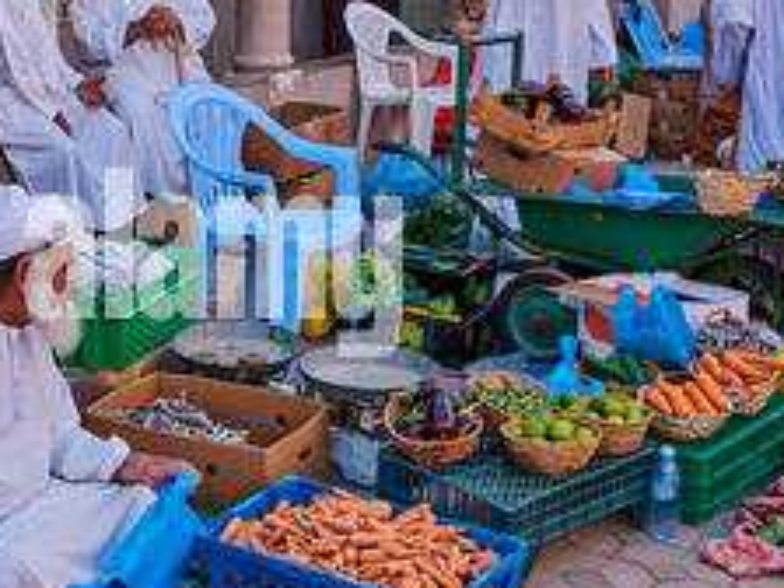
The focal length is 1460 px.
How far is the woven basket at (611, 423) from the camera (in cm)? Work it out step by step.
Edges: (571, 407), (646, 407)
Physical span ≈ 25.4 cm
Apparent span = 646 - 571 = 75 px
Distance from the camera = focal length * physical span / apparent span = 1460 * 25.4 / 75 = 494.5 cm
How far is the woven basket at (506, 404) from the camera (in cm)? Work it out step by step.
Edges: (482, 423), (551, 394)
Physical span ≈ 27.5 cm
Apparent span = sqrt((551 - 482)^2 + (423 - 394)^2) = 75 px
Distance from the camera = focal length * physical span / apparent span = 1460 * 27.5 / 75 = 535.3 cm
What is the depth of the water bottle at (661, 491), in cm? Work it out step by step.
Edges: (662, 444), (662, 540)
Physical span ≈ 33.4 cm
Apparent span = 540 - 444 = 96 px
Distance from the camera = focal length * physical span / apparent span = 1460 * 33.4 / 96 = 508.0 cm
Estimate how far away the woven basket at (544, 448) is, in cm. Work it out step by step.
Edges: (502, 442), (600, 442)
Physical span ≈ 32.2 cm
Apparent span = 600 - 502 = 98 px
Distance from the camera = focal length * physical span / apparent span = 1460 * 32.2 / 98 = 479.7 cm
